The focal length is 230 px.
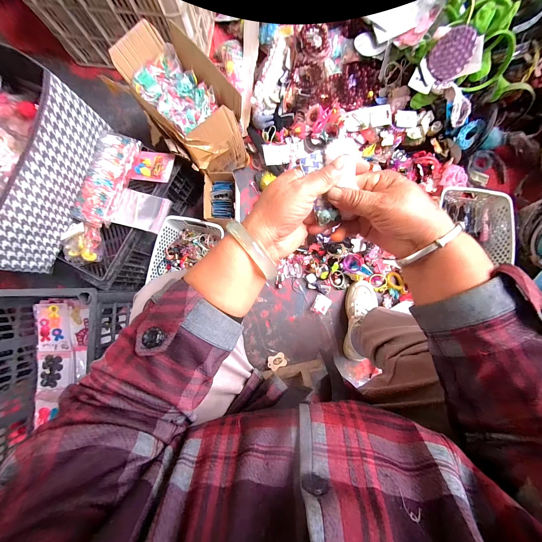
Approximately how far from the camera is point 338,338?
0.732 metres

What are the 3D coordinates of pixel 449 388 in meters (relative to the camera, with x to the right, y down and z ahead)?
(0.188, 0.123, 0.239)

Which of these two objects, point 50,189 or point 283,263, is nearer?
point 50,189

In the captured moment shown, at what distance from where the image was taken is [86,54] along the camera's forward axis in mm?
794

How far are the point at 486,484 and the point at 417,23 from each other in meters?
0.982

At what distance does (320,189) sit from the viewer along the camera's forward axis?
0.711ft

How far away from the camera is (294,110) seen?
29.90 inches

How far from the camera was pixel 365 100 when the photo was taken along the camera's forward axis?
739 mm

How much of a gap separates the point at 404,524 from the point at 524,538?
0.216 ft

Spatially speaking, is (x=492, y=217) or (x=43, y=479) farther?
(x=492, y=217)

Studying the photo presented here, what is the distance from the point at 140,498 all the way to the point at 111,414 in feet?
0.216

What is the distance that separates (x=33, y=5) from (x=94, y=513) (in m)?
1.195

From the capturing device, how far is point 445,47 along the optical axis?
0.592 meters

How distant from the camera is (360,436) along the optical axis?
0.655 ft

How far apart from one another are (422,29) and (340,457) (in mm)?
986

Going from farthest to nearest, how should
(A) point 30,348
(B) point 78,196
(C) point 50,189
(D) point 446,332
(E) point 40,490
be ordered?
(A) point 30,348 → (B) point 78,196 → (C) point 50,189 → (D) point 446,332 → (E) point 40,490

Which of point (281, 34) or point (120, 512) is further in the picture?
point (281, 34)

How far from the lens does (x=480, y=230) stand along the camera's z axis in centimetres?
69.8

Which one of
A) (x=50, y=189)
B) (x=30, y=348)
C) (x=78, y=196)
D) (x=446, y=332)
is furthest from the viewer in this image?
(x=30, y=348)

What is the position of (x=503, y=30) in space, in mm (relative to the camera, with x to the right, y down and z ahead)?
(581, -601, 570)

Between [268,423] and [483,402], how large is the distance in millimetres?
199

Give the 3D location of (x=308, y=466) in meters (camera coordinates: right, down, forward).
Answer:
(0.029, 0.153, 0.178)

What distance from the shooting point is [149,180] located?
23.47 inches
